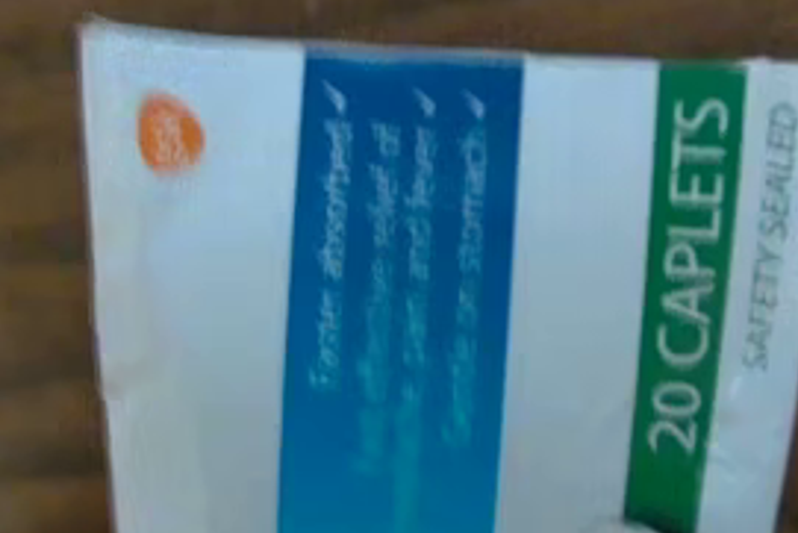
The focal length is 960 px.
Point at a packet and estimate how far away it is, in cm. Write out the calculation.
Pixel: (457, 257)
Edge pixels: (109, 458), (780, 496)
Size in pixels = sqrt((780 - 109)^2 + (496 - 458)^2) = 672 px
Actual size: about 4.6 cm
Distance from the camera = focal length * actual size / size in pixels = 960 * 4.6 / 672 = 6.6 cm
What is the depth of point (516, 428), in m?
0.063
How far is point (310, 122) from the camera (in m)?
0.061
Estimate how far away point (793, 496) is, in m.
0.093
